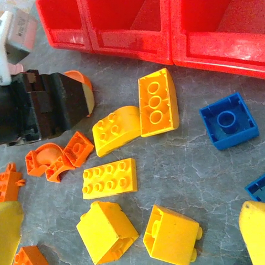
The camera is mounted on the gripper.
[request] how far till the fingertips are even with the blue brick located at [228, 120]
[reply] 0.085 metres
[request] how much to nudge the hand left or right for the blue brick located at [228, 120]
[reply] right: 0.075 metres
